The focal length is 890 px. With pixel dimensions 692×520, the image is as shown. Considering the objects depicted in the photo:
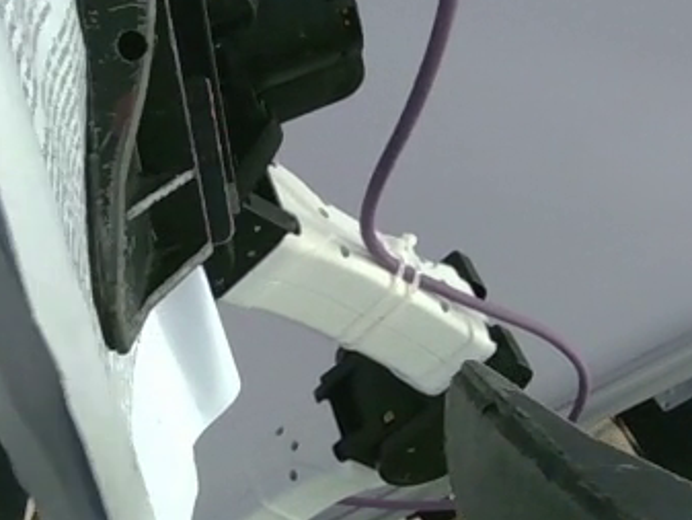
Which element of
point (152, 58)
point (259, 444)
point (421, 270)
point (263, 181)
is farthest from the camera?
point (259, 444)

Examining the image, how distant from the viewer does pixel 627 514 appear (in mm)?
86

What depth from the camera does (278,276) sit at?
41.6 cm

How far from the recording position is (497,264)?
3.073 feet

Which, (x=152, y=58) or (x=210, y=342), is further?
(x=210, y=342)

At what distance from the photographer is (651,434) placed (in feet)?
3.629

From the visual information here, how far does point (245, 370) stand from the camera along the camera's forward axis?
3.202 feet

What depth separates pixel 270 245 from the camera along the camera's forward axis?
1.307 ft

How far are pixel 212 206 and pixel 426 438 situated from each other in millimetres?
318

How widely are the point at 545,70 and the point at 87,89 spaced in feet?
2.307

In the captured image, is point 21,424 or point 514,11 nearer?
point 21,424

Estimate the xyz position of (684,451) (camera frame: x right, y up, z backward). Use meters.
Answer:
(0.391, -0.223, -1.088)

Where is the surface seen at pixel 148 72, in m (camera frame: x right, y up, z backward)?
(-0.056, 0.053, -0.246)

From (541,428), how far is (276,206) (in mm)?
303

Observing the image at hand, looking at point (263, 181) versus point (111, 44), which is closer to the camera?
point (111, 44)

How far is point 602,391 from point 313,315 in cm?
62.8

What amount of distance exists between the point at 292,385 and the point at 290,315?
0.555 metres

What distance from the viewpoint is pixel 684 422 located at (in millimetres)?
1095

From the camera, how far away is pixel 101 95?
0.217 metres

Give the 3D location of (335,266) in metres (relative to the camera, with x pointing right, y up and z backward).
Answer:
(-0.006, -0.003, -0.433)

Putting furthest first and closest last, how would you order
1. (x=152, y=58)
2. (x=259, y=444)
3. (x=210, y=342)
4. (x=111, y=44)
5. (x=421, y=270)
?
(x=259, y=444) → (x=421, y=270) → (x=210, y=342) → (x=152, y=58) → (x=111, y=44)

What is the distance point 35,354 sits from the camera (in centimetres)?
10.0
